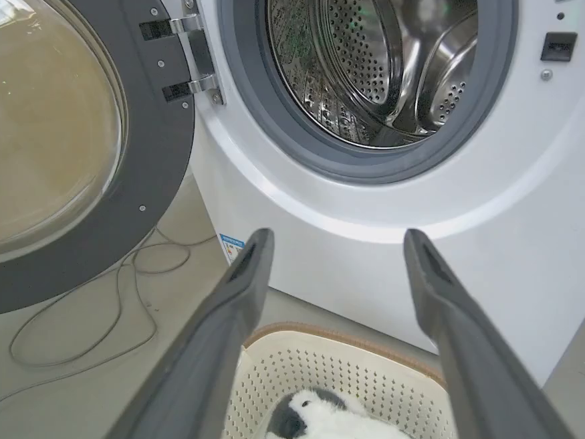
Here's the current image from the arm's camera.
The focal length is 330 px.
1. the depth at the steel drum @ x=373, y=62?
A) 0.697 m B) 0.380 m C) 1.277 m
A
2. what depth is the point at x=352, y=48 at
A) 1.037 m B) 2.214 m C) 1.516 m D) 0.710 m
D
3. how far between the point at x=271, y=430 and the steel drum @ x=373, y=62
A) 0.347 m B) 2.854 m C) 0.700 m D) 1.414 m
C
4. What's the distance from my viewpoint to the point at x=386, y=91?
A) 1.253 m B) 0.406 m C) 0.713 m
C
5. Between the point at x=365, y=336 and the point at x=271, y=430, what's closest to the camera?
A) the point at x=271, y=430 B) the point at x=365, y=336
A
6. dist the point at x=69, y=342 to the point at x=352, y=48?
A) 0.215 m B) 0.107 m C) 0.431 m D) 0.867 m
D
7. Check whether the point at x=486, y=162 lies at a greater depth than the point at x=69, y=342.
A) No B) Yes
A
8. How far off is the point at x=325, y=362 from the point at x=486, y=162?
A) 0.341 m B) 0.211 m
A
